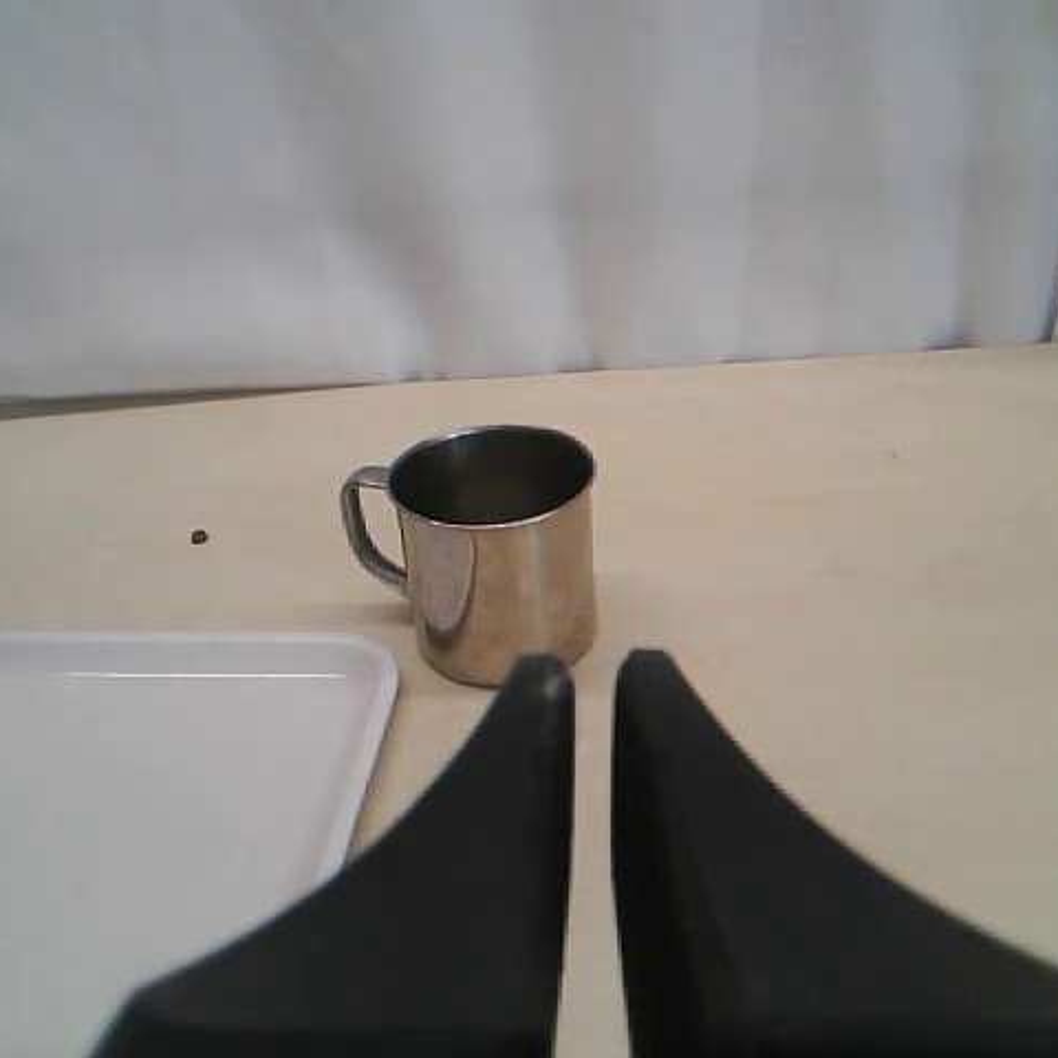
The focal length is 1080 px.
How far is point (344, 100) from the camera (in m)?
0.60
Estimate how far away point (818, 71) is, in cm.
60.6
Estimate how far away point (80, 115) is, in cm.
60.1
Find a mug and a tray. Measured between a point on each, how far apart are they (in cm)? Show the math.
Mug: pixel (492, 501), depth: about 46.7 cm
Tray: pixel (84, 805), depth: about 39.0 cm
Difference in the image plane: about 17.6 cm
Depth difference = 46.7 - 39.0 = 7.7 cm
Total distance = sqrt(difference in the image plane^2 + depth difference^2) = sqrt(17.6^2 + 7.7^2) = 19.2 cm
